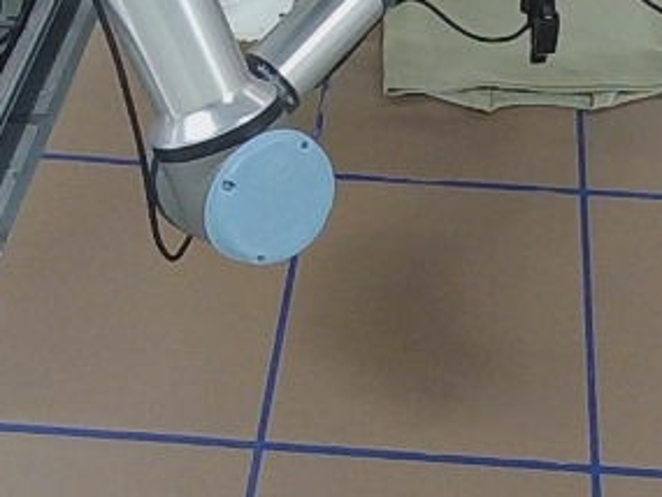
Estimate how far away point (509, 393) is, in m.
1.06
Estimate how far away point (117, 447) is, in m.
1.02
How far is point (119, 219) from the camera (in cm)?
120.9
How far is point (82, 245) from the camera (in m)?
1.18
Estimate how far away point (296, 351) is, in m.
1.09
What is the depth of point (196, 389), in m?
1.06
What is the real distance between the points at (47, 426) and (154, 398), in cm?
12.7
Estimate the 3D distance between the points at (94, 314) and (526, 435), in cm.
57.8
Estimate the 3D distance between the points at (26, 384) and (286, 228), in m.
0.55
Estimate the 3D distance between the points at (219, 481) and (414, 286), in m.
0.34
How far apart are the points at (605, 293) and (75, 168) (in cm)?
78.1
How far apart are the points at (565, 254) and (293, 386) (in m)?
0.41
